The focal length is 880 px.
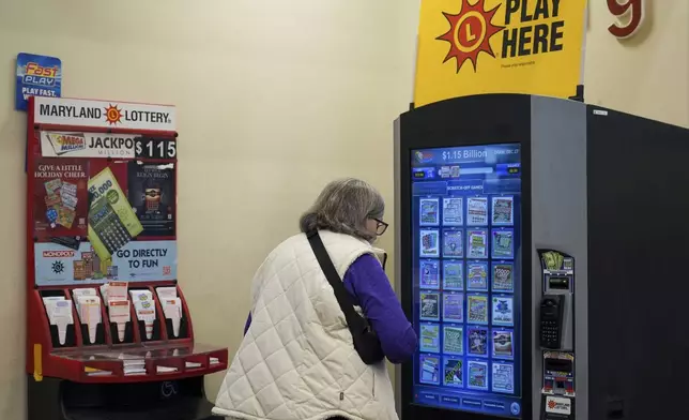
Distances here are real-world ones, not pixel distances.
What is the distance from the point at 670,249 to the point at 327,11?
2.43 metres

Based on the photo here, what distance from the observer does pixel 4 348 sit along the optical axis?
161 inches

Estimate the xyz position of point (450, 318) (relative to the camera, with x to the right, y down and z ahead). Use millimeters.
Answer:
(436, 445, 3605)

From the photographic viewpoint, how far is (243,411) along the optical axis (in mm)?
3195

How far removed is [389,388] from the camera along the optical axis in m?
3.25

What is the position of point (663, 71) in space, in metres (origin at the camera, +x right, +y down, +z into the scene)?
(1.52, -0.66, 4.20)

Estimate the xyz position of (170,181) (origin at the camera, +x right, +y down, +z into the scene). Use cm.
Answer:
(-89, -14, 450)

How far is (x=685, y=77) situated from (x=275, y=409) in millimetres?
2466

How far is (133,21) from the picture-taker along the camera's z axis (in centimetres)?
449

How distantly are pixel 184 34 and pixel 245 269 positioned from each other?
130cm

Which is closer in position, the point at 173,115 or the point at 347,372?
the point at 347,372

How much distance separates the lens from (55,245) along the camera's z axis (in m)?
4.13

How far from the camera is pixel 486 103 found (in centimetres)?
345

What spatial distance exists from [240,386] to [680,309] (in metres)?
1.87

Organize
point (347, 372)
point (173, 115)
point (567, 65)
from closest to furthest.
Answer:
1. point (347, 372)
2. point (567, 65)
3. point (173, 115)

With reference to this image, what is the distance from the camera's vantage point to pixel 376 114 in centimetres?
529

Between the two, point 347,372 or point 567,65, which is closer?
point 347,372

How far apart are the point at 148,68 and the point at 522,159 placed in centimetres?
213

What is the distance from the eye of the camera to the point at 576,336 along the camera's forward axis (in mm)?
3293

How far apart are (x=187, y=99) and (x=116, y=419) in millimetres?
1731

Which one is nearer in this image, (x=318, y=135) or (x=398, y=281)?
(x=398, y=281)

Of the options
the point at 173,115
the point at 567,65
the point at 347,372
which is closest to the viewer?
the point at 347,372

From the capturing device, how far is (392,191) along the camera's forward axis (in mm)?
5348
